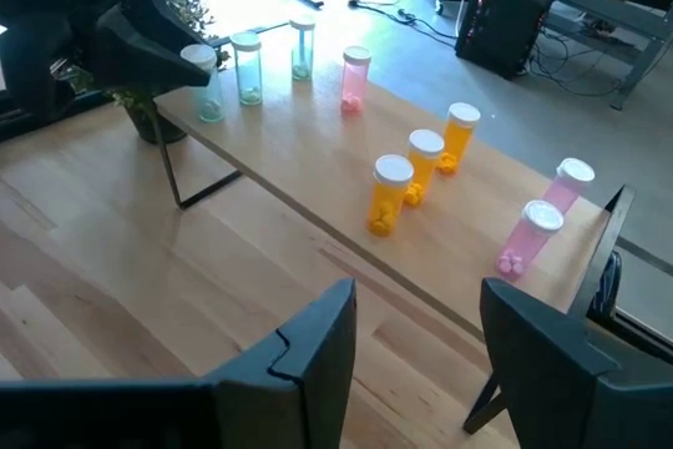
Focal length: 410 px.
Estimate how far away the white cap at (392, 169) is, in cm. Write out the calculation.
Physical size ≈ 2.4 cm
Endpoints: (376, 165), (411, 174)
Apparent size = sqrt((411 - 376)^2 + (174 - 165)^2) = 36 px
Depth = focal length * physical size / apparent size = 410 * 2.4 / 36 = 27.3 cm
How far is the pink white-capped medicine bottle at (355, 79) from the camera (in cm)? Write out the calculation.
Physical size ≈ 6.3 cm
Endpoints: (354, 113), (357, 47)
Apparent size = sqrt((357 - 354)^2 + (113 - 47)^2) = 66 px
Depth = focal length * physical size / apparent size = 410 * 6.3 / 66 = 39.1 cm
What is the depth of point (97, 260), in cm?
42.0
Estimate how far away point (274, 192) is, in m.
0.334
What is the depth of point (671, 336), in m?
1.514
